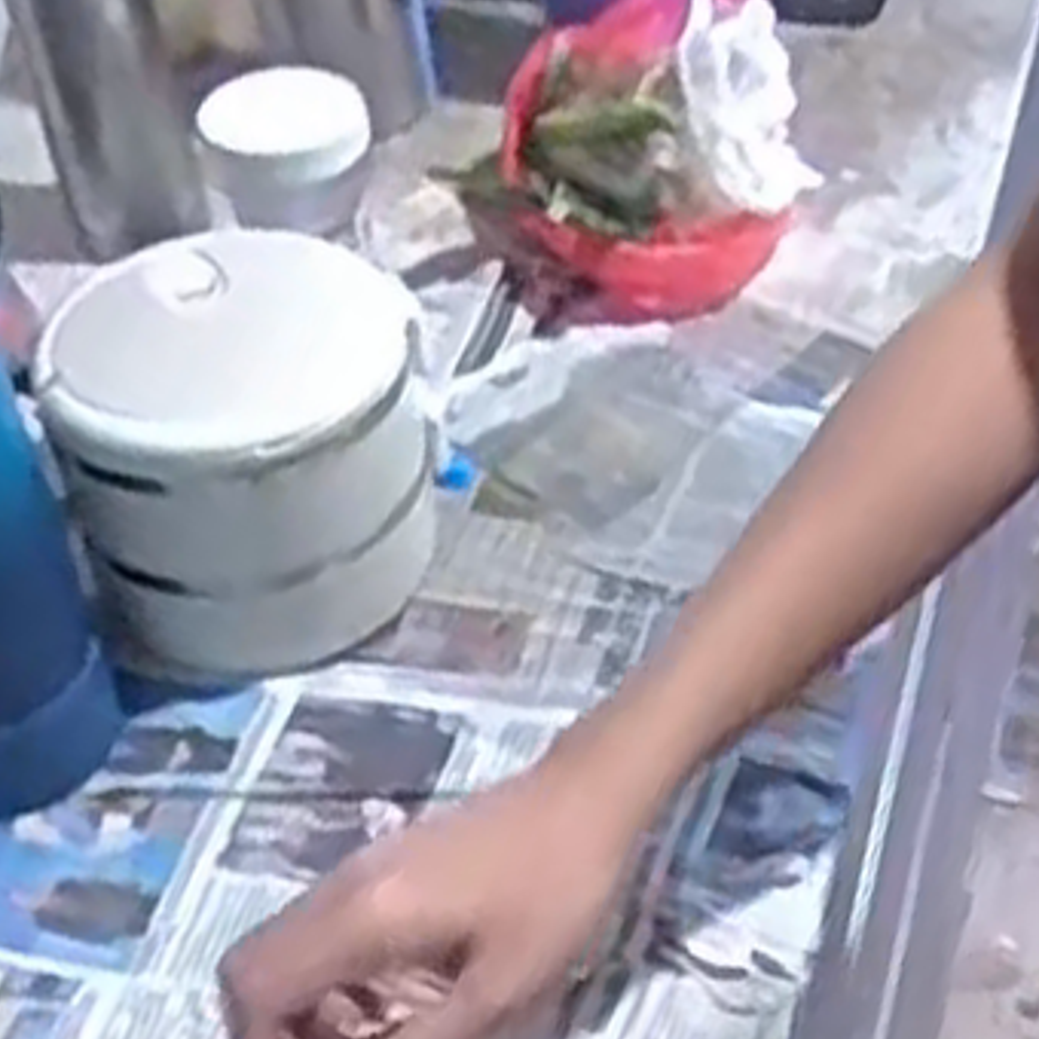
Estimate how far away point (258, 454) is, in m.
0.837
